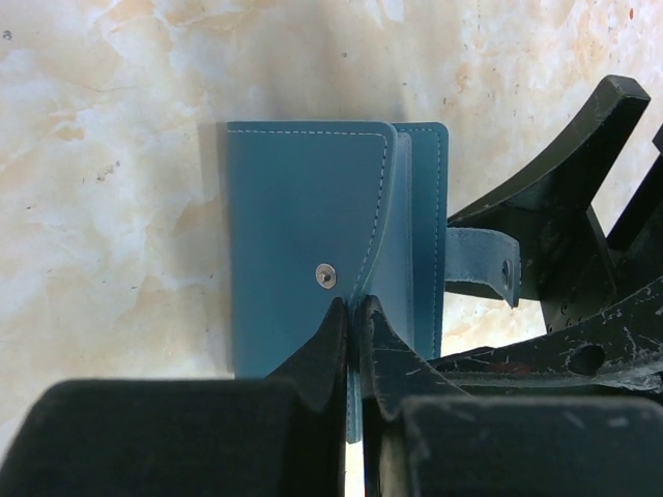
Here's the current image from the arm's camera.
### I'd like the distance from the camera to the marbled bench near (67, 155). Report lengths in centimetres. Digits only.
14.5

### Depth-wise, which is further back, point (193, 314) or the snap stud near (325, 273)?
point (193, 314)

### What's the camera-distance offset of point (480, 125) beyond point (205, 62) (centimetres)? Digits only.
8.4

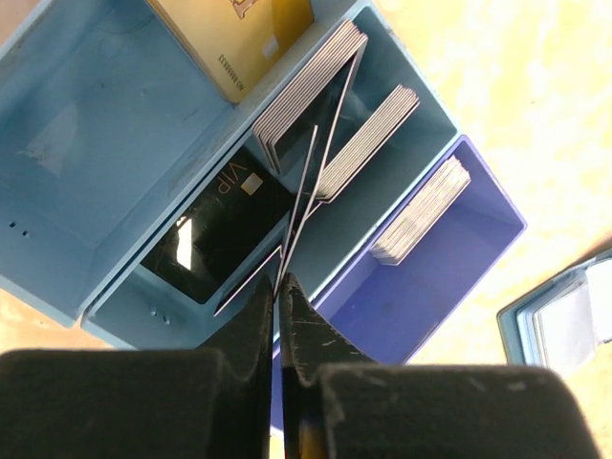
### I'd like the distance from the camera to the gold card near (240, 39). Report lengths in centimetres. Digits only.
16.6

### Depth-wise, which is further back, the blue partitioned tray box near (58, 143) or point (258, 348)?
blue partitioned tray box near (58, 143)

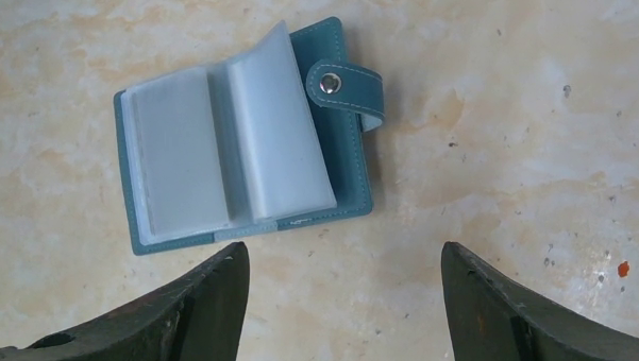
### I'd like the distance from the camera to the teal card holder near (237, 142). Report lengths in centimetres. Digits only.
26.1

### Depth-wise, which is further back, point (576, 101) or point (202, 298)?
point (576, 101)

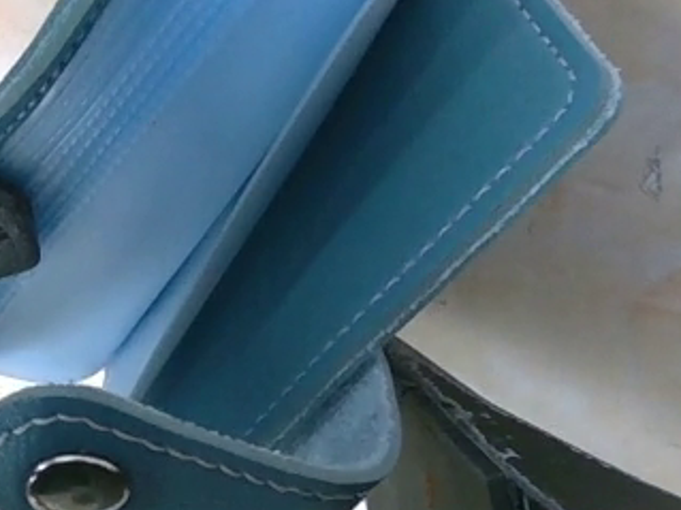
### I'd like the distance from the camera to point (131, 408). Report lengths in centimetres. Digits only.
8.6

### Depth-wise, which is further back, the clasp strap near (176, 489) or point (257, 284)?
point (257, 284)

